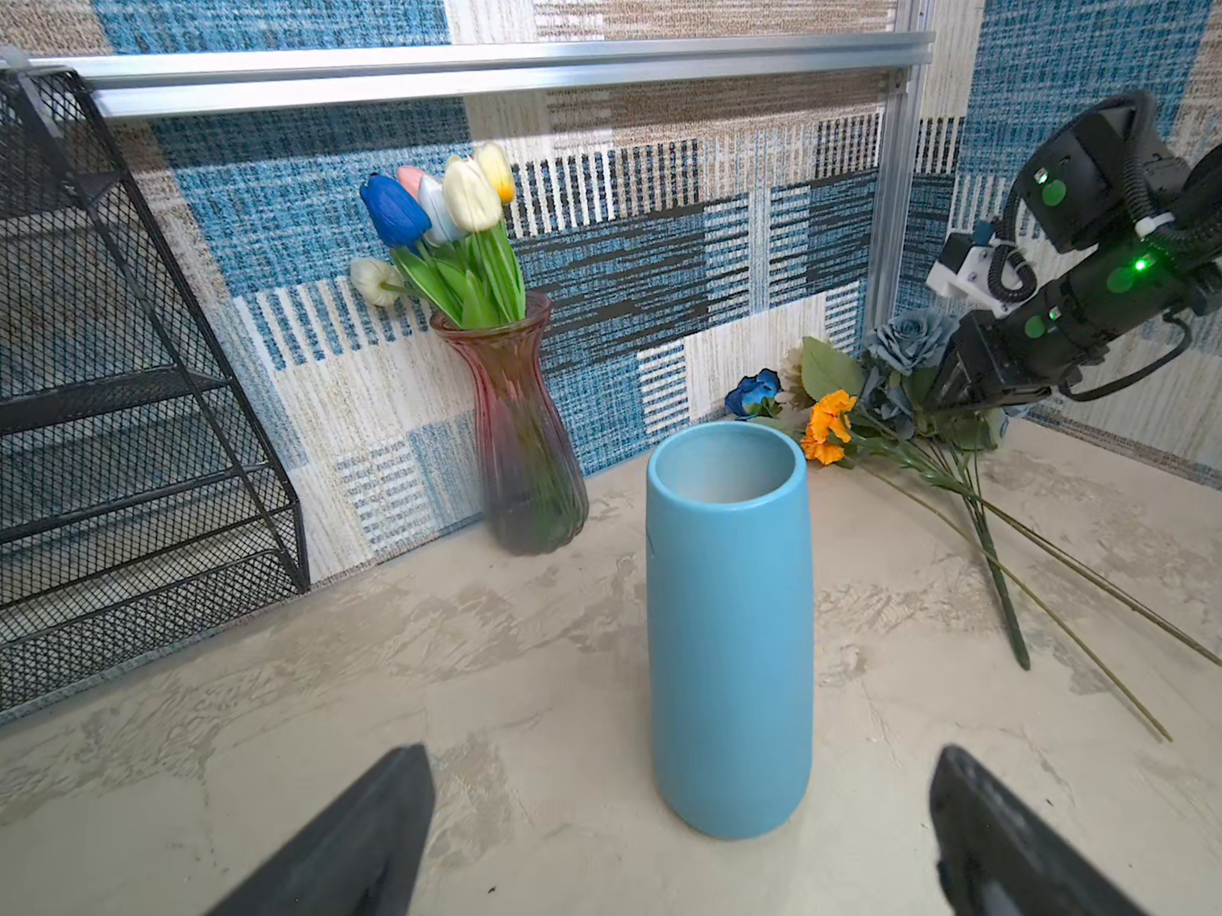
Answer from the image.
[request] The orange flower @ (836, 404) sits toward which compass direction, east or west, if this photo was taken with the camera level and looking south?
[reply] West
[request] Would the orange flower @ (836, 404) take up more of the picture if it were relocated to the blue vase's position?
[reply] Yes
